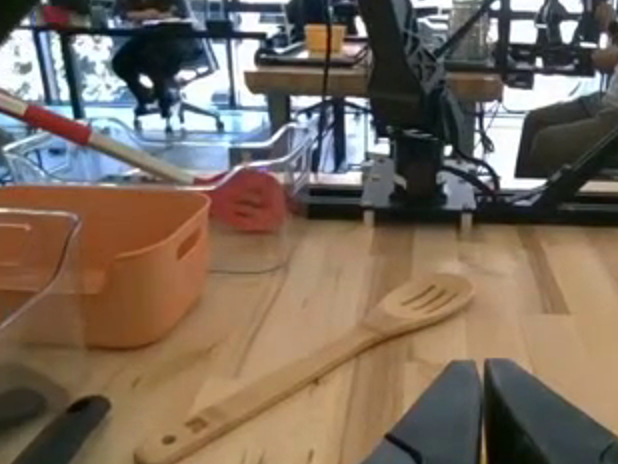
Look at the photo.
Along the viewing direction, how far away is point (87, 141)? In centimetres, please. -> 68.0cm
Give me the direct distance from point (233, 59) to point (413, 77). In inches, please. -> 137.2in
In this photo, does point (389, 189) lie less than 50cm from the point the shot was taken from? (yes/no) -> No
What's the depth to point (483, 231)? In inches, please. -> 26.8in
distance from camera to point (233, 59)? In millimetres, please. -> 3980mm
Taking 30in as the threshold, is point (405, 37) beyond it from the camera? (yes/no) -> No
